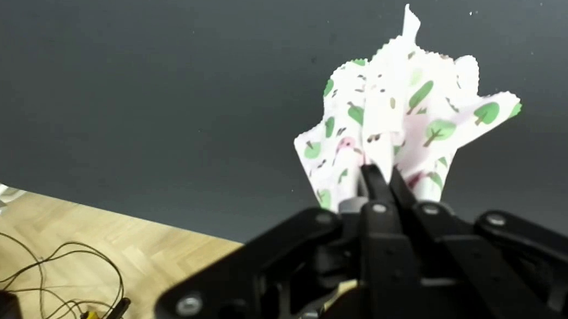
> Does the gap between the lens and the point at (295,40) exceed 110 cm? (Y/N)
N
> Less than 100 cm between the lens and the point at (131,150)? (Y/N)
Y
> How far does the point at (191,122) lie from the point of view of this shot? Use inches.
about 23.9 in
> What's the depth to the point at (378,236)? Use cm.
about 10.5 cm
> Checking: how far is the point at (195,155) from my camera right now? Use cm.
about 63.2 cm
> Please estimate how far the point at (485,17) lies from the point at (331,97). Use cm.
about 37.3 cm
